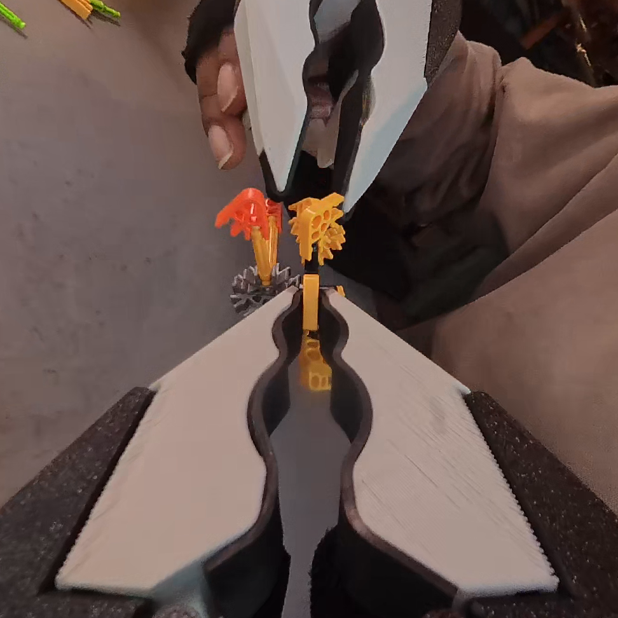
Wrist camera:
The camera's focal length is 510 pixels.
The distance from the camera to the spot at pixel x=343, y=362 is 104 mm.
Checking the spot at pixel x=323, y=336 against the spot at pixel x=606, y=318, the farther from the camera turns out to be the spot at pixel x=606, y=318.
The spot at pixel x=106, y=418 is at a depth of 90 mm.
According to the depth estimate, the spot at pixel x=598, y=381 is 276 mm from the camera.
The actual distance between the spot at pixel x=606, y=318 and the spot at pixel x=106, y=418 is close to 296 mm.
